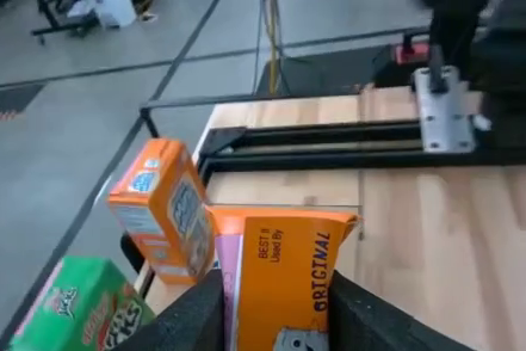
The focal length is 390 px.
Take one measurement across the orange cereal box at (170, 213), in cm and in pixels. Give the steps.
Actual size ≈ 8.0 cm
Edges: (133, 239), (204, 190)
Apparent size = √((204 - 133)² + (239 - 190)²) = 86 px
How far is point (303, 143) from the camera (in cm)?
53.5
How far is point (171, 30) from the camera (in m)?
3.291
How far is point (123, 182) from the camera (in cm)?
30.8
